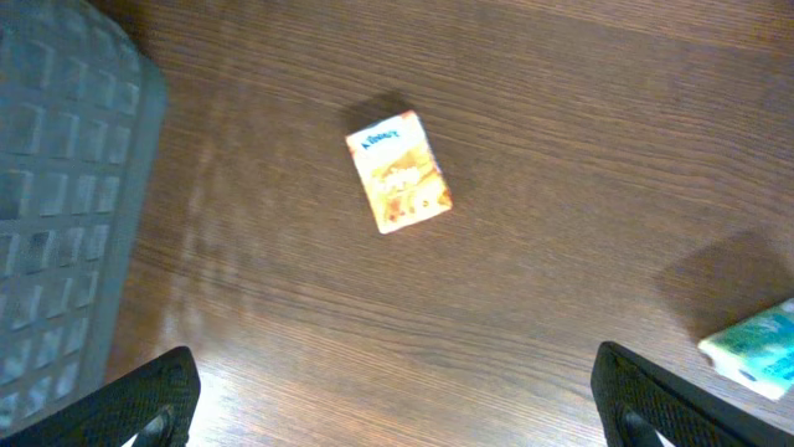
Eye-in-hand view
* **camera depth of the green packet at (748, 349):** 24.7 centimetres
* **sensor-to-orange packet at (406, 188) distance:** 28.1 centimetres
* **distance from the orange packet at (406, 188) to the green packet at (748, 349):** 23.8 centimetres
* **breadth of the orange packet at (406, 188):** 5.3 centimetres
